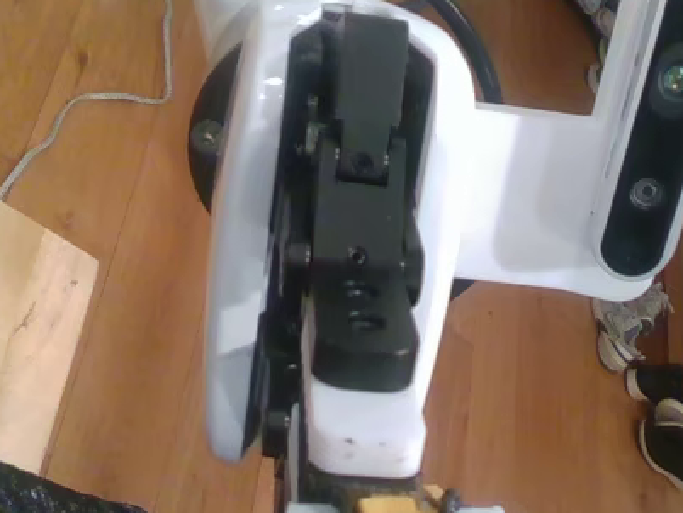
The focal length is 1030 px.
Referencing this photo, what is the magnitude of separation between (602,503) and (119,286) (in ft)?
5.25

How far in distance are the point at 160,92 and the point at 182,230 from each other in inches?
10.62

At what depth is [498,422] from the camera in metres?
2.50

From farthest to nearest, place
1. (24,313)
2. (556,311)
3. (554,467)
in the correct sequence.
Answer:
(556,311) > (554,467) > (24,313)

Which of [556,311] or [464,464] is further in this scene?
[556,311]

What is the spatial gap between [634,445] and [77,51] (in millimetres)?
1984

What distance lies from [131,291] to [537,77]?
1.82 m

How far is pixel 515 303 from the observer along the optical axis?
273.3 cm

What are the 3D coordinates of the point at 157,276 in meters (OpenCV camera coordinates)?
(-0.326, 0.035, 1.861)

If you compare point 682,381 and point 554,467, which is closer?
point 554,467

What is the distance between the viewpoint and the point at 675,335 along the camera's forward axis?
3041mm

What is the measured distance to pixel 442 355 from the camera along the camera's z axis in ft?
7.88

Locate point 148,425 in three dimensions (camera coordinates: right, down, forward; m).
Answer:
(-0.322, 0.283, 1.745)

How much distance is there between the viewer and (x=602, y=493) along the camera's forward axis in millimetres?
2794

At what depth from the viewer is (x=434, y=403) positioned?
2.32m

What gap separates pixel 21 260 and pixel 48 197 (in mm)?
1085

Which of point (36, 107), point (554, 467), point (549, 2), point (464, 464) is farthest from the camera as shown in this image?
point (549, 2)

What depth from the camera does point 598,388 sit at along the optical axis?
295.0 cm

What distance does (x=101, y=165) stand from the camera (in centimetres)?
183.9

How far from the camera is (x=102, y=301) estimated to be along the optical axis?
5.744 feet

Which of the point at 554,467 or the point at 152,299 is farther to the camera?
the point at 554,467

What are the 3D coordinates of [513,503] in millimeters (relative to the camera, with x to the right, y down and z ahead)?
(414, 595, 2448)

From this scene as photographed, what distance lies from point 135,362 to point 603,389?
166.2cm
